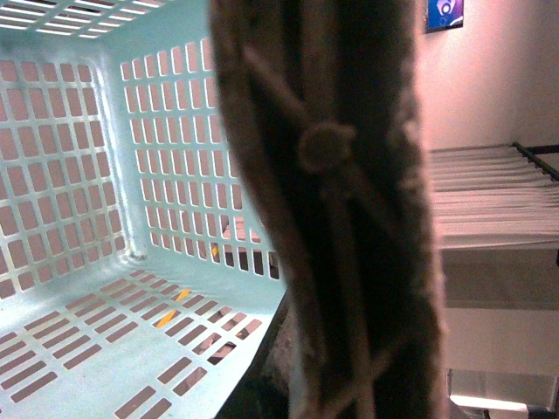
Between the spot at pixel (36,397) and the spot at pixel (243,273), the one lying at greater depth is the spot at pixel (243,273).
From the spot at pixel (36,397) to the spot at pixel (46,113) it is 0.204 meters.
Measured from the camera, the spot at pixel (115,253) is 0.335 meters away.
